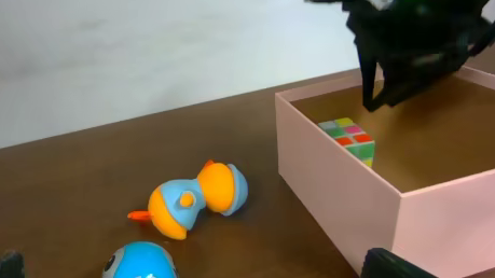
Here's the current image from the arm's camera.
Q: Suppose the blue ball toy near column 140, row 275 got nudged directly away from the orange-and-blue duck toy near column 215, row 192. Would it move to the left or right in the image?
A: left
Q: If the image were mistakenly rotated a full 360 degrees, which side of centre would the blue ball toy near column 140, row 275 land on, right or left?
A: left
Q: If the photo is cropped starting at the upper edge, would the blue ball toy near column 140, row 275 be removed before the orange-and-blue duck toy near column 215, row 192?
A: no
